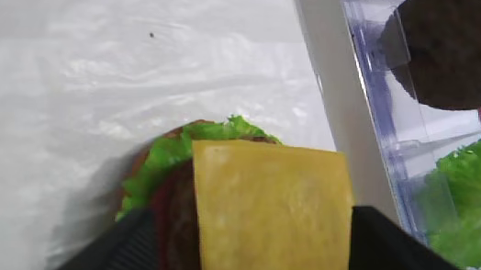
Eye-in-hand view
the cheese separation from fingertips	2.0 inches
